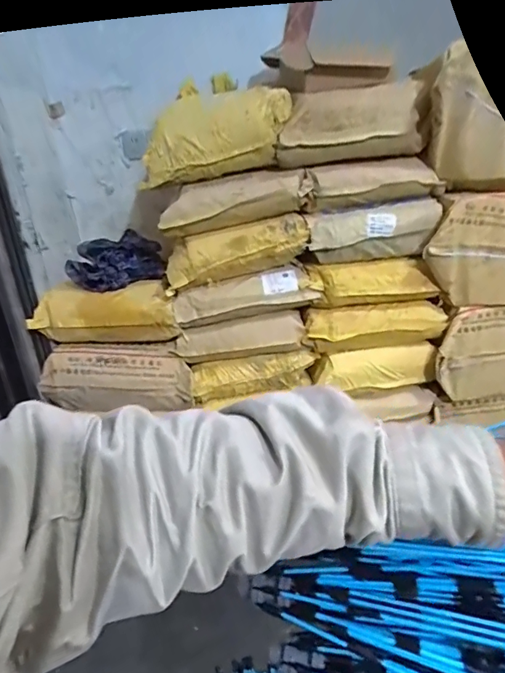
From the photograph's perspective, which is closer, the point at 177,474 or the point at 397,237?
the point at 177,474

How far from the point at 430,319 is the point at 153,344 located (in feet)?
2.735

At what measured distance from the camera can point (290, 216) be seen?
3.993 feet

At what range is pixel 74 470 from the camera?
0.215 meters

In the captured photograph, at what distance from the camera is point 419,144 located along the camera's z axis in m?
1.143

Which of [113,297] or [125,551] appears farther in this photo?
[113,297]

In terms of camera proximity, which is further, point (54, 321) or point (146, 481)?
point (54, 321)

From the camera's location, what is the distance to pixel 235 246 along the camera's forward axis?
1.255 m

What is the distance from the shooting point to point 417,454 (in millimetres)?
235

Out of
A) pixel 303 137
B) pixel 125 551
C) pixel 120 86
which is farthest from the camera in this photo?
pixel 120 86

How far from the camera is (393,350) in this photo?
1.350 meters

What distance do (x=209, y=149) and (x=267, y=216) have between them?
9.33 inches

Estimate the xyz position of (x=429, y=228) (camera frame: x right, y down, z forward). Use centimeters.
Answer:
(48.6, -29.7, 120.0)

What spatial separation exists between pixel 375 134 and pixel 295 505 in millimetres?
1118

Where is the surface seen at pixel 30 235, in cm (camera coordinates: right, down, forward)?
(-62.8, -28.5, 123.7)

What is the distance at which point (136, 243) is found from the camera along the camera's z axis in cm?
132.6

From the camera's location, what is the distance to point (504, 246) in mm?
1193

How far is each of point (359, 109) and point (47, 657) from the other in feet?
3.889

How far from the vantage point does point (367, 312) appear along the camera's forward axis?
1309 millimetres

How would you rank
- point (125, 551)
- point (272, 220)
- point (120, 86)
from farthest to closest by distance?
1. point (120, 86)
2. point (272, 220)
3. point (125, 551)

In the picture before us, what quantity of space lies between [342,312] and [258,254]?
30.9cm

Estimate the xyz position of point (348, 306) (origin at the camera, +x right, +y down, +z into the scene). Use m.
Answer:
(0.287, -0.091, 1.302)
